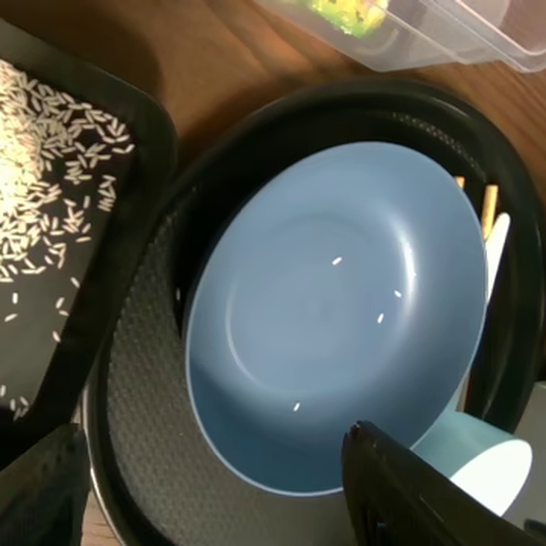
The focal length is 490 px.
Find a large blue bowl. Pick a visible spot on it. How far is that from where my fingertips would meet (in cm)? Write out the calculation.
Where the fingertips would meet: pixel (212, 448), depth ≈ 9.5 cm
Large blue bowl: pixel (340, 296), depth ≈ 31.7 cm
Forward = object depth - fingertip depth = 31.7 - 9.5 = 22.2 cm
Right of the fingertips ≈ 8.0 cm
Down from the fingertips ≈ -2.0 cm
Total distance = √(forward² + right² + down²) = √(22.2² + 8.0² + (-2.0)²) = 23.7 cm
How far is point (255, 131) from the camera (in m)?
0.27
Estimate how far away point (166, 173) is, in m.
0.24
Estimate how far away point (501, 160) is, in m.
0.34
